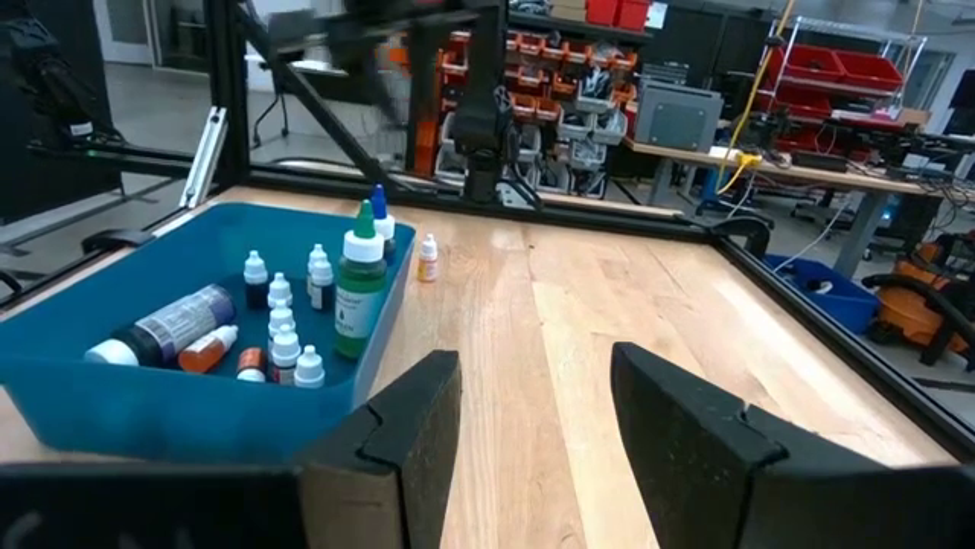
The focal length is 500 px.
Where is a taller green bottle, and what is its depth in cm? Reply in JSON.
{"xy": [360, 284], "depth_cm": 34.8}
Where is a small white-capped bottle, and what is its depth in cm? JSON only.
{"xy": [310, 372], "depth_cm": 28.6}
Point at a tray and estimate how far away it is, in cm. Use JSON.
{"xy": [147, 412], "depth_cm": 23.3}
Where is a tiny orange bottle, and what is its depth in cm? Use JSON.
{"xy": [201, 356], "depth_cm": 31.9}
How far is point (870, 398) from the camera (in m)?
0.421
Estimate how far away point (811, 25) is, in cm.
357.0
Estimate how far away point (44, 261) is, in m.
2.117
